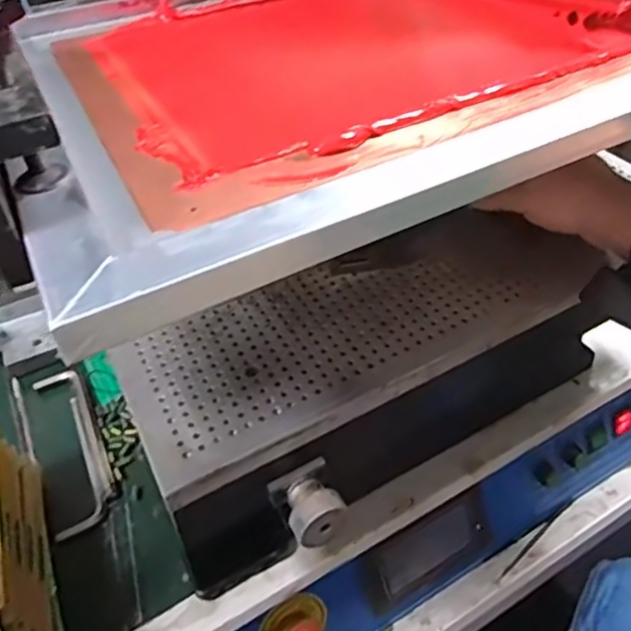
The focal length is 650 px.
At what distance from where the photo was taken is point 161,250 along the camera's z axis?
0.865 ft

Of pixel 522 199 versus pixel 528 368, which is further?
pixel 528 368

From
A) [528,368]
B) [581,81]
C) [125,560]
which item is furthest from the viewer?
[528,368]

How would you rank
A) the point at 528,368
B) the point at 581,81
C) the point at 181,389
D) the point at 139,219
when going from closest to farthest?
the point at 139,219 → the point at 581,81 → the point at 181,389 → the point at 528,368

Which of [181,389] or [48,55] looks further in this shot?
[48,55]

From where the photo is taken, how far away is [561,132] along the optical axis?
326 millimetres

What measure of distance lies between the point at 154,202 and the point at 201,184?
2.5 centimetres

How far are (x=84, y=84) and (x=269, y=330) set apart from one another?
0.22 meters

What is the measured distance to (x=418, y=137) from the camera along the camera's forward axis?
1.136ft

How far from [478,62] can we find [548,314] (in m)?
0.19

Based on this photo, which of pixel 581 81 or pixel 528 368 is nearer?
pixel 581 81

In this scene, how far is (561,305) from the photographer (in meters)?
0.46

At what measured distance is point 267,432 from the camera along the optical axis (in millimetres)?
415

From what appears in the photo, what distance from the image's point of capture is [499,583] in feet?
2.21

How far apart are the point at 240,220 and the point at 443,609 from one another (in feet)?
1.73

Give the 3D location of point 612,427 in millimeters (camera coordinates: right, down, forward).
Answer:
(333, 121, 713)

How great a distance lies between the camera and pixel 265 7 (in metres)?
0.53

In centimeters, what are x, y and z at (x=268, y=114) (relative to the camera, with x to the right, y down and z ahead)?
(-2.8, -12.7, 39.3)

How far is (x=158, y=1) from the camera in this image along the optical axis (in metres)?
0.54

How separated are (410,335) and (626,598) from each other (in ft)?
1.37

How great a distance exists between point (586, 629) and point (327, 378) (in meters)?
0.45

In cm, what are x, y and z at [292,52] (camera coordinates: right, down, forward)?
(-1.6, -19.4, 45.4)

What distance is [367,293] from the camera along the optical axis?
500 millimetres
